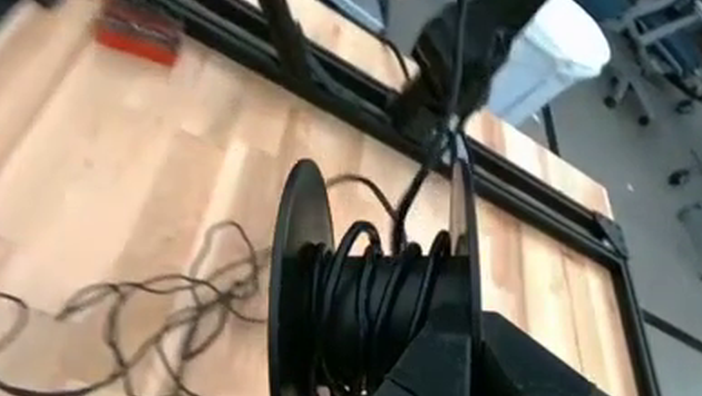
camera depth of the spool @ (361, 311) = 11.6 cm.
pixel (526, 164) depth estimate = 80.1 cm.
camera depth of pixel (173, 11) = 56.9 cm.
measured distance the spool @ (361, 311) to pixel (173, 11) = 51.8 cm.
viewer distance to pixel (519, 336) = 8.7 cm.
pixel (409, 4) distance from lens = 251.4 cm.
